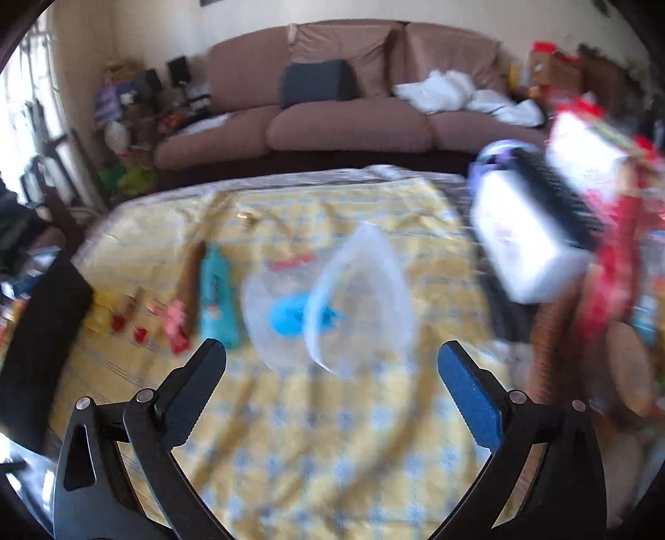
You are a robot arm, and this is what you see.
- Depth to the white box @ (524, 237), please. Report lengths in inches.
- Estimated at 8.7 in.
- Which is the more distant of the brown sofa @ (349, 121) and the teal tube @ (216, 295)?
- The brown sofa is deeper.
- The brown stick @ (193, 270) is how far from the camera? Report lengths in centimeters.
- Approximately 30.8 cm.
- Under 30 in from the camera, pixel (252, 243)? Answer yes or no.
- Yes
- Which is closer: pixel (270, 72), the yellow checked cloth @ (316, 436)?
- Should be the yellow checked cloth @ (316, 436).
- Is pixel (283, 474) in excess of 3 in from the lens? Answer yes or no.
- Yes
